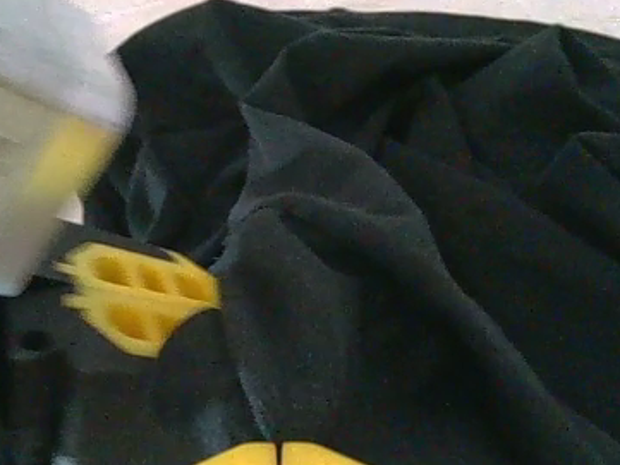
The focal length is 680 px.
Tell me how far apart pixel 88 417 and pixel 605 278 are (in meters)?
0.161

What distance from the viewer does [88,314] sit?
14.4cm

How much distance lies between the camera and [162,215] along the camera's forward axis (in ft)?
1.029

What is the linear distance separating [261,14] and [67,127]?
260mm

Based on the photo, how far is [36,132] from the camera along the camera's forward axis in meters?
0.092

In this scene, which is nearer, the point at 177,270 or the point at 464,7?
the point at 177,270

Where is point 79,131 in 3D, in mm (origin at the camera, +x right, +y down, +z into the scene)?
(-33, -15, 95)

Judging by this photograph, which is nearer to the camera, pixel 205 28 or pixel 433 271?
pixel 433 271

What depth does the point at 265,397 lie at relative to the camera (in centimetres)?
14.3

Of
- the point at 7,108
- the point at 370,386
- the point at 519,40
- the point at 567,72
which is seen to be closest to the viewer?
the point at 7,108

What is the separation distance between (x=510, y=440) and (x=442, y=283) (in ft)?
0.141

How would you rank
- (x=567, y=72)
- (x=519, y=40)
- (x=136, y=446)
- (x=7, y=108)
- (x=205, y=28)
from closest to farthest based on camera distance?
(x=7, y=108), (x=136, y=446), (x=567, y=72), (x=519, y=40), (x=205, y=28)

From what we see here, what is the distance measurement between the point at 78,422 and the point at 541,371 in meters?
0.147

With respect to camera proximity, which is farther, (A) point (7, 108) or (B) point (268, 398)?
(B) point (268, 398)

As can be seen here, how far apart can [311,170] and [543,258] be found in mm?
83

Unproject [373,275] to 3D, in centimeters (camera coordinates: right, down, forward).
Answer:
(1.6, 1.1, 17.6)

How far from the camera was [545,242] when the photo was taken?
0.754 feet

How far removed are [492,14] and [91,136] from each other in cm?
31.8

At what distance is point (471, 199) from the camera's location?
9.81 inches

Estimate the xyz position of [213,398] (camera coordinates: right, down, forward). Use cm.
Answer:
(-2.1, 3.6, 14.7)

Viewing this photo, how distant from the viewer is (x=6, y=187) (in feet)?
0.318

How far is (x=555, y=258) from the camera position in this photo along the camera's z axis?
0.740 feet

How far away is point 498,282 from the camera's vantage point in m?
0.232
